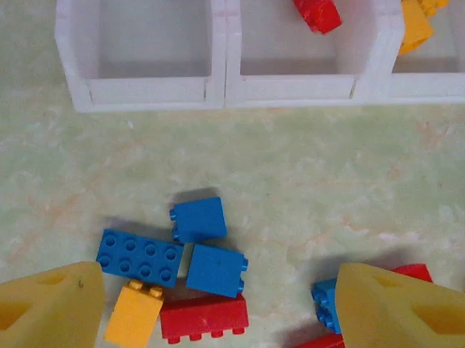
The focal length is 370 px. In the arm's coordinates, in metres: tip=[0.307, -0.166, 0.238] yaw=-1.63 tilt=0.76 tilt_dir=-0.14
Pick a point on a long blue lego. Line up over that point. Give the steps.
Long blue lego: at (138, 258)
Going straight down, the gripper lands at: (199, 244)
Error right in the image ≈ -0.046 m
Error up in the image ≈ -0.011 m
Image right, in the arm's axes = (cos(yaw), sin(yaw)) = (cos(-1.63), sin(-1.63)) = (-0.059, -0.998)
Image up, in the arm's axes = (-sin(yaw), cos(yaw)) = (0.998, -0.059)
Move = error right × image right + error up × image up = -0.046 × (-0.059, -0.998) + (-0.011) × (0.998, -0.059) = (-0.008, 0.047) m
New position = tip + move = (0.307, -0.166) + (-0.008, 0.047) = (0.299, -0.119) m
Distance to move = √((-0.008)² + 0.047²) = 0.048 m
Already lined up (within 0.02 m)? 0.048 ≥ 0.02, so no
